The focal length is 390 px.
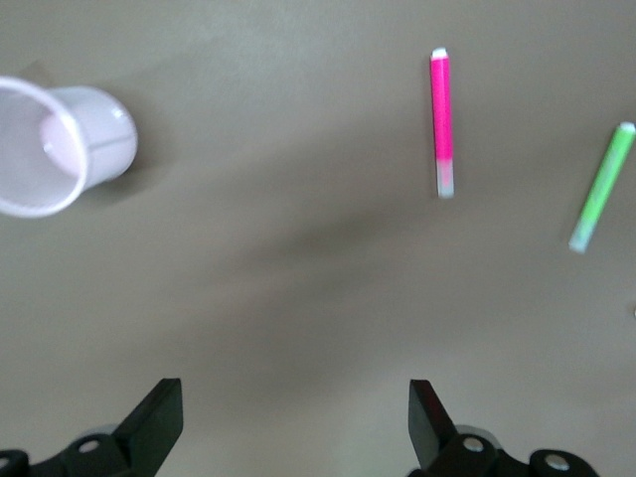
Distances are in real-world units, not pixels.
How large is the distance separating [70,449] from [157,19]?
31.5 centimetres

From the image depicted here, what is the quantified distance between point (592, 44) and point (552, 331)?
0.307 metres

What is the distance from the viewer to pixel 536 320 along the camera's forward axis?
448 mm

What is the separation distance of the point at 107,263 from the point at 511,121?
41.4 centimetres

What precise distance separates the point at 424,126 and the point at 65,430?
533 mm

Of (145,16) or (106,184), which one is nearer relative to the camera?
(145,16)

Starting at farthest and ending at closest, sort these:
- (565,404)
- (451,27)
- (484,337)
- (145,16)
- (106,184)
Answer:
(565,404)
(484,337)
(106,184)
(451,27)
(145,16)

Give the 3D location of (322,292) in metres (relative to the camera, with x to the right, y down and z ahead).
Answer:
(0.001, 0.053, 0.413)

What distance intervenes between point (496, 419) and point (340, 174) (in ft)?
1.287

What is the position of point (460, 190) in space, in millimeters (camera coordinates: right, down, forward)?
(138, -52, 381)

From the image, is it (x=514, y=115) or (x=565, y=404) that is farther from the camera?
(x=565, y=404)

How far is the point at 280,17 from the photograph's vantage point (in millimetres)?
311

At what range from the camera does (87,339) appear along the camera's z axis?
1.351 feet

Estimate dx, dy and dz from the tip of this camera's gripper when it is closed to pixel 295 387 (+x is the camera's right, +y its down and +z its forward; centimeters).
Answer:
(-2.0, 11.0, 29.5)

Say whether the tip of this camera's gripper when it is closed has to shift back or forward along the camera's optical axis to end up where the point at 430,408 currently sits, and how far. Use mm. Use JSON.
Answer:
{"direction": "back", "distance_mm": 39}

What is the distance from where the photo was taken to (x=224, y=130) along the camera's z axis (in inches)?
13.43

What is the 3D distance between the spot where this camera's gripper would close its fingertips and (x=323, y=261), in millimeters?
239

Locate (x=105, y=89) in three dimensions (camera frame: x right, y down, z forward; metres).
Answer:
(-0.181, -0.129, 0.321)

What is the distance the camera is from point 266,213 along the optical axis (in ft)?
1.227

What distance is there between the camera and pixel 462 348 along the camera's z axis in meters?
0.456

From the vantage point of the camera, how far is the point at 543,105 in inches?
13.98

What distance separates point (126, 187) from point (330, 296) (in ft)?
0.746

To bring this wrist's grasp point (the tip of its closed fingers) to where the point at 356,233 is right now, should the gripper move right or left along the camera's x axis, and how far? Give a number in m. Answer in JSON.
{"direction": "right", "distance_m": 0.046}

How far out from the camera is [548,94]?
1.155ft

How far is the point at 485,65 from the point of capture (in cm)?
33.9

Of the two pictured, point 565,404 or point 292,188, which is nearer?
point 292,188

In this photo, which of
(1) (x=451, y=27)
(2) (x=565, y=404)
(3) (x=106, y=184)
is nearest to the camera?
(1) (x=451, y=27)
